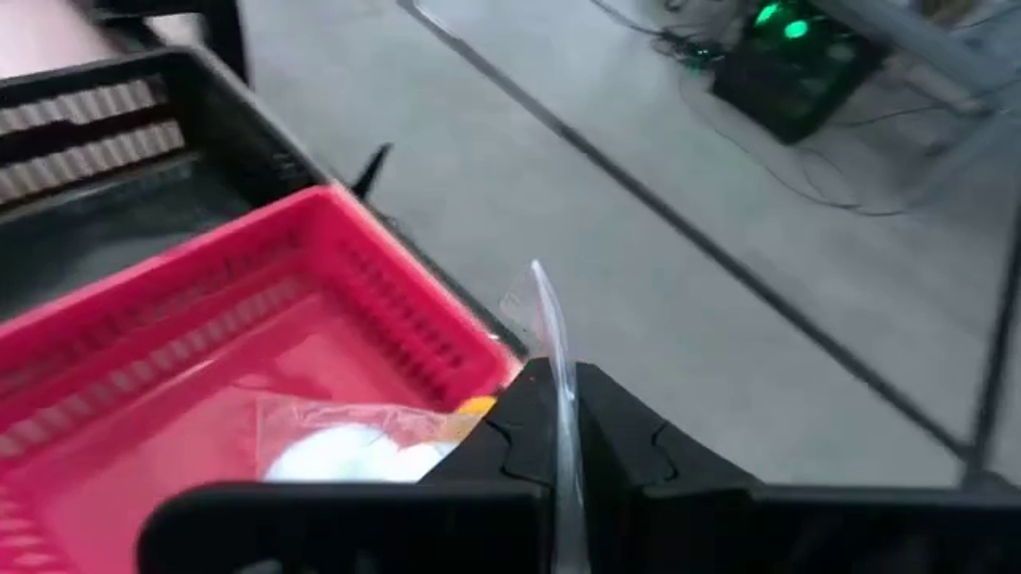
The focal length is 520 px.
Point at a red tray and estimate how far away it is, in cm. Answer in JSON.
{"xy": [289, 305], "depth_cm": 23.7}
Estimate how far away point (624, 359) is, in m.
1.372
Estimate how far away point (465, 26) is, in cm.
216.4
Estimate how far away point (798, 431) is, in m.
1.393
